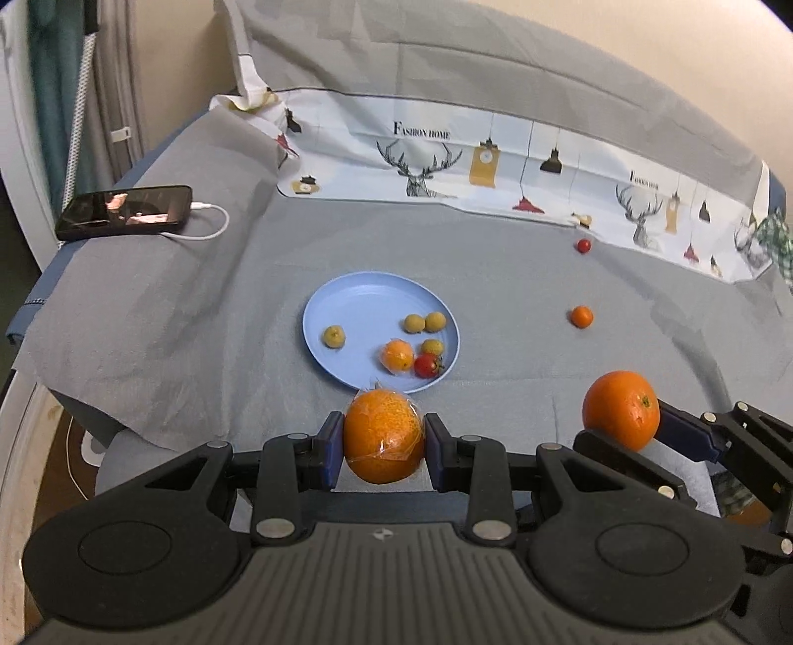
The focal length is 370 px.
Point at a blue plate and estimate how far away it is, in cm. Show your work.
Pixel: (347, 303)
Opposite edges: (302, 325), (460, 337)
Apparent size = √((460 - 302)² + (337 - 325)²) = 158 px
Real size ≈ 19.6 cm
Depth = focal length × real size / apparent size = 370 × 19.6 / 158 = 45.9 cm
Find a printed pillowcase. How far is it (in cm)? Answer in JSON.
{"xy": [496, 169], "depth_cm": 75.1}
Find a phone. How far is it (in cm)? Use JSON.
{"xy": [124, 212], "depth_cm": 30.0}
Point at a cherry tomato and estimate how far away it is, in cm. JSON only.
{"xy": [584, 244], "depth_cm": 67.1}
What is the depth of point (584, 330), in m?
0.541
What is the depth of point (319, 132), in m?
0.662
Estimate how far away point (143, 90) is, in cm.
69.7
